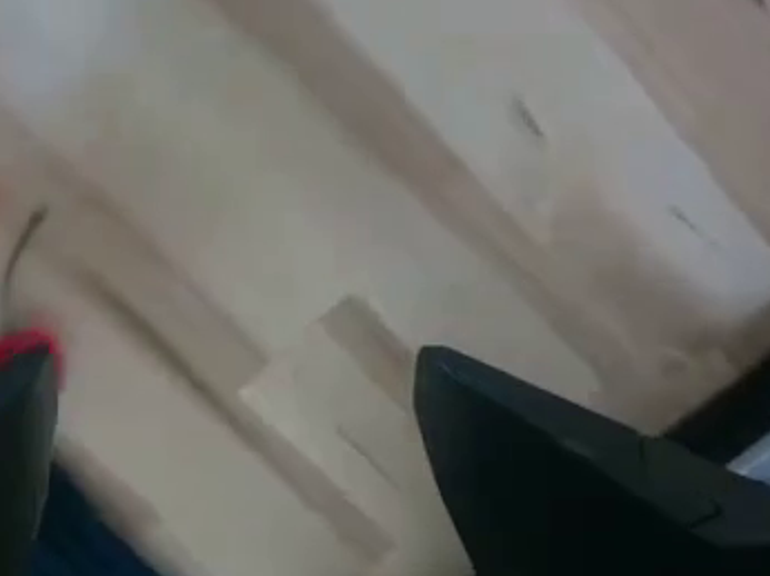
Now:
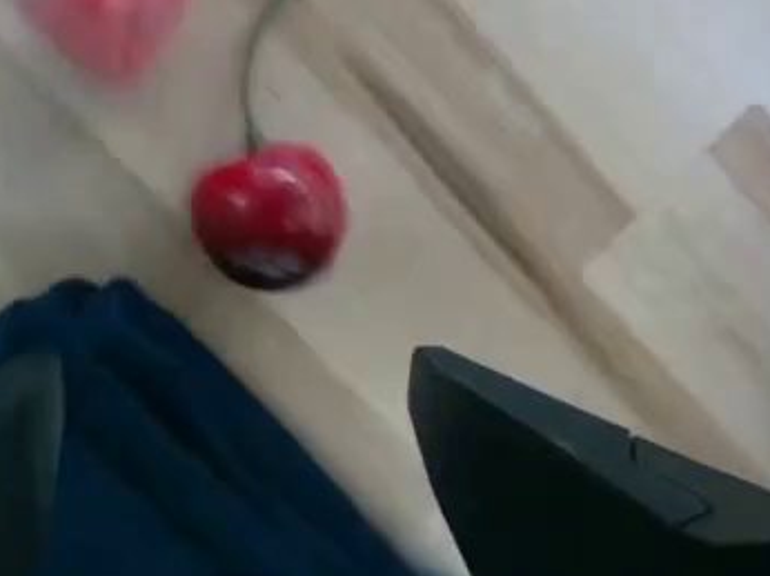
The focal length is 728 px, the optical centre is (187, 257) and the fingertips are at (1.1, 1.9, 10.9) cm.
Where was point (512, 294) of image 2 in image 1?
[195, 408]
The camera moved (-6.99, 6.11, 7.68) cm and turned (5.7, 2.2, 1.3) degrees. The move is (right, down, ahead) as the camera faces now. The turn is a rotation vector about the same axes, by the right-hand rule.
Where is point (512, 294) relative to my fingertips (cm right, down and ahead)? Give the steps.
Match in image 1: (195, 408)
Lens distortion: small
Corrected for the turn = (195, 408) rotated by (-5.7, -2.2, -1.3) degrees = (171, 486)
Disparity in x = 171 − 512 = -341 px
Pixels from centre = 171 − 187 = -16 px
Depth = (focal length × move right − pixels from centre × move ahead) ÷ disparity = (728 × (-6.99) − (-16) × 7.68) ÷ (-341) = (-5088.72 − (-122.88)) ÷ (-341) = -4965.84 ÷ (-341) = 14.6 cm
Right of the camera = (x − centre x) × depth ÷ focal length = (512 − 187) × 14.6 ÷ 728 = 6.5 cm
Down from the camera = (y − centre y) × depth ÷ focal length = (294 − 257) × 14.6 ÷ 728 = 0.7 cm
Offset = (right, down, depth) − fingertips = (6.5, 0.7, 14.6) − (1.1, 1.9, 10.9) = (5.4, -1.2, 3.7) cm
Between the fingers? no
